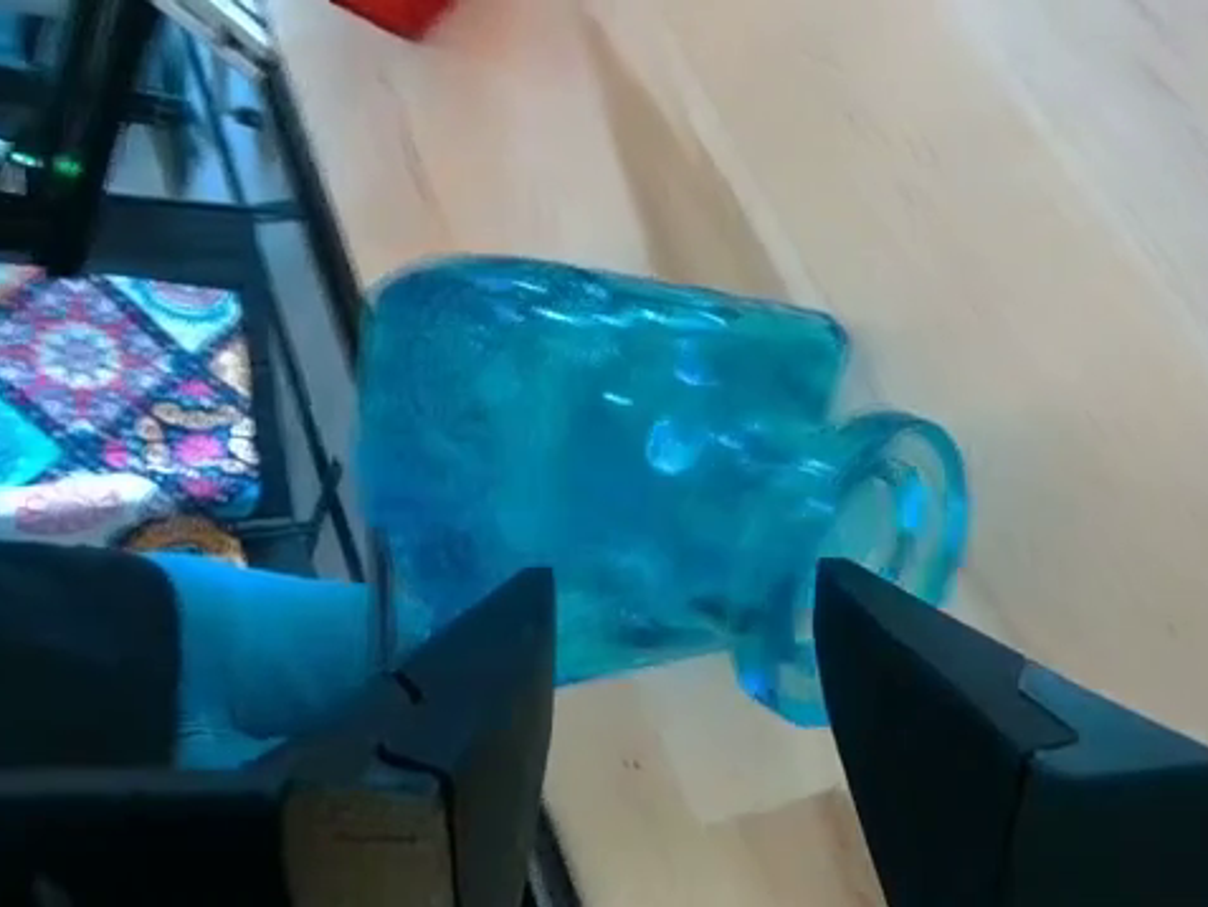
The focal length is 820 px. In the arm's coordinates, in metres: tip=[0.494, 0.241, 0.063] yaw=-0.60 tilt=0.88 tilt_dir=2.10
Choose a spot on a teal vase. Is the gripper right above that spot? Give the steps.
Teal vase: pixel (593, 482)
Spot straight below the gripper: (909, 553)
Offset right in the image: about -0.029 m
Offset up in the image: about 0.014 m
Image right, in the arm's axes = (cos(yaw), sin(yaw)) = (cos(-0.60), sin(-0.60)) = (0.825, -0.565)
Image up, in the arm's axes = (-sin(yaw), cos(yaw)) = (0.565, 0.825)
Move = offset right * image right + offset up * image up = -0.029 * (0.825, -0.565) + 0.014 * (0.565, 0.825) = (-0.016, 0.028) m
New position = tip + move = (0.494, 0.241) + (-0.016, 0.028) = (0.478, 0.269) m
Length of the move = sqrt((-0.016)^2 + 0.028^2) = 0.032 m
Lined up (within 0.02 m)? 0.032 >= 0.02, so no
